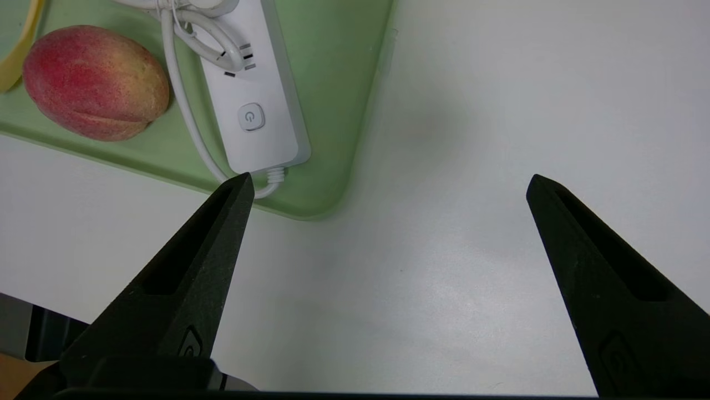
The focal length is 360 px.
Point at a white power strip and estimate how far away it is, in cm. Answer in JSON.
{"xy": [252, 93], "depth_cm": 22.5}
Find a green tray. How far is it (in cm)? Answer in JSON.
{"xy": [334, 28], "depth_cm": 24.3}
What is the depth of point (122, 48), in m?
0.22
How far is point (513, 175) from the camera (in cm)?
23.6
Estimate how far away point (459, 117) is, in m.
0.24
